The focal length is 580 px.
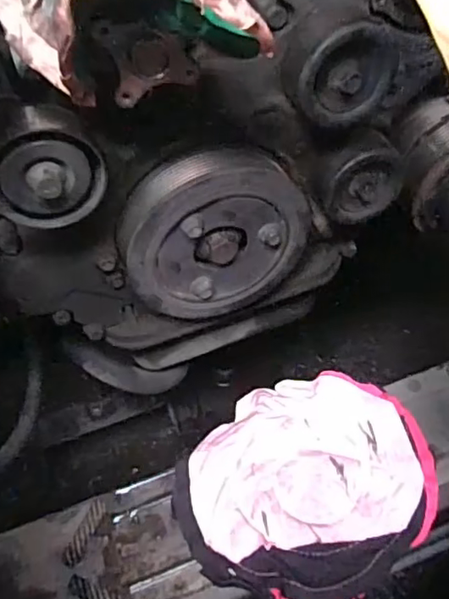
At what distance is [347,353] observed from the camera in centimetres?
106.7

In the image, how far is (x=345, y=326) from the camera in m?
1.068

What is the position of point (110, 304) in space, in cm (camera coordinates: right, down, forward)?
(-10.1, 0.5, 52.6)

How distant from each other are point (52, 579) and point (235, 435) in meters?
0.164

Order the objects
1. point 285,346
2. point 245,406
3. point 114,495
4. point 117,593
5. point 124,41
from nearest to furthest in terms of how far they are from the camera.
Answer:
point 124,41 → point 117,593 → point 114,495 → point 245,406 → point 285,346

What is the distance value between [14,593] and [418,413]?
0.329m

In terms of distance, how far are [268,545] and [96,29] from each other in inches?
13.42

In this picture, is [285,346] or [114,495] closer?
[114,495]

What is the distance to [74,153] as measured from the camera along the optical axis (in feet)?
1.212

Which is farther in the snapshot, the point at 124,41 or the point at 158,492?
the point at 158,492

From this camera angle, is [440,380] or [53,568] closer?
[53,568]

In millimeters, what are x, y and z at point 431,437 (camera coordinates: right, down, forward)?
(165, 110, 460)

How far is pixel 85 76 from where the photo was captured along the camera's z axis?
1.046 ft

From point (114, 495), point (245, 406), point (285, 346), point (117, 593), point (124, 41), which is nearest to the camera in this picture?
point (124, 41)

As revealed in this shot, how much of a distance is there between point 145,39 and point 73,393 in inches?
23.09

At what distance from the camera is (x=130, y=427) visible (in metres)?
0.987

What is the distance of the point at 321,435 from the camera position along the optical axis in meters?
0.453

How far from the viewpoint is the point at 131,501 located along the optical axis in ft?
1.461

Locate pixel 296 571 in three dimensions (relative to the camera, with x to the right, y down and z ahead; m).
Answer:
(0.050, 0.188, 0.403)

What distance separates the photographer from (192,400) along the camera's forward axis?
1017 mm

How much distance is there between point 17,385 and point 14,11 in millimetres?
356

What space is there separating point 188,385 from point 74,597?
1.976 ft

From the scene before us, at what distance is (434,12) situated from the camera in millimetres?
191
